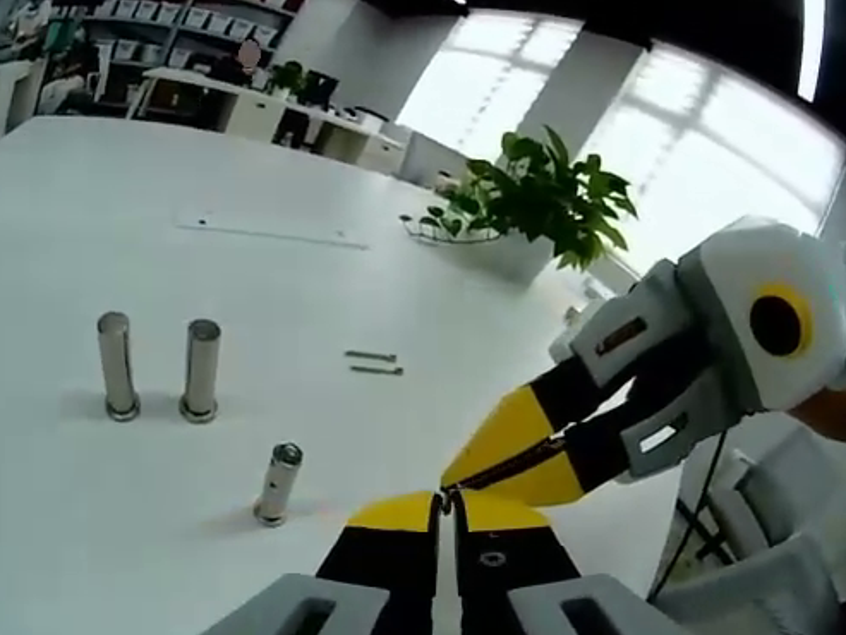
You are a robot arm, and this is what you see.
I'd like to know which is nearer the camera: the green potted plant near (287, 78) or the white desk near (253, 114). The white desk.
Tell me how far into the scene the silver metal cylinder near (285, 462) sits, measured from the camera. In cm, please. 13.6 cm.
